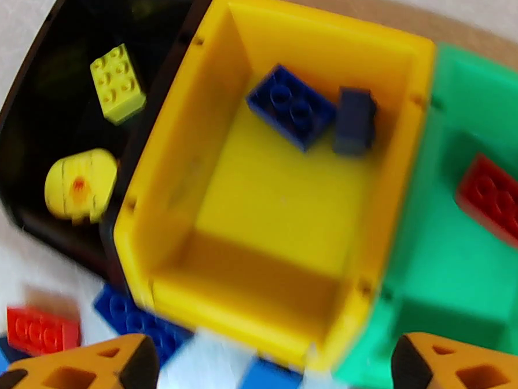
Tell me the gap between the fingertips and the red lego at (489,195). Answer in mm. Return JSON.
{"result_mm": 175}

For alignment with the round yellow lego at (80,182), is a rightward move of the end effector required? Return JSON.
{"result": false}

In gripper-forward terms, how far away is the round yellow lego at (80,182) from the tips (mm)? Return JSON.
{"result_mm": 141}

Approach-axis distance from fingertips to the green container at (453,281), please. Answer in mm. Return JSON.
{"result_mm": 93}

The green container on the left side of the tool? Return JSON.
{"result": false}

